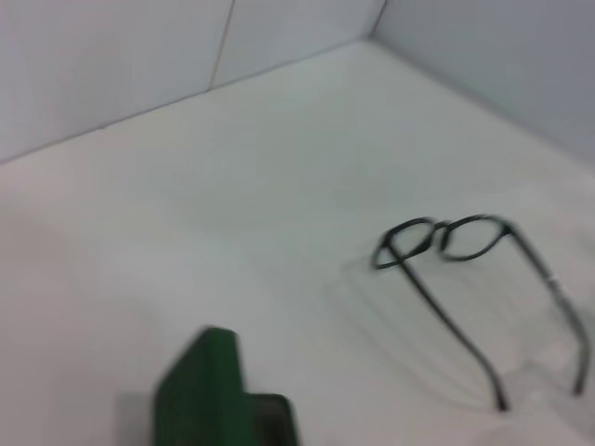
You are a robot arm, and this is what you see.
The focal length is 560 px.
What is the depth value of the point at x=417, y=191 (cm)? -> It's 56.9 centimeters away.
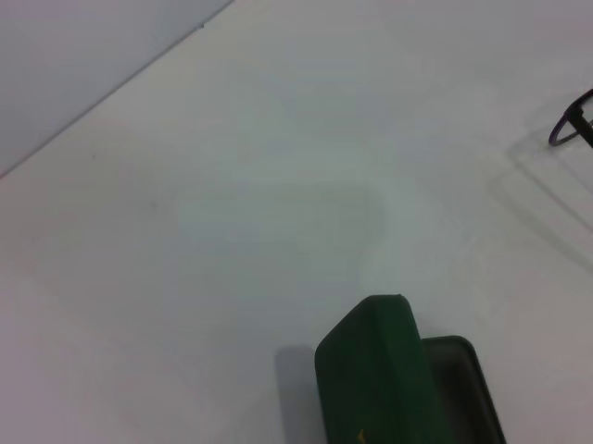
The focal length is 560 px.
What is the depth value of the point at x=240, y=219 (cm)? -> It's 32.3 centimeters away.
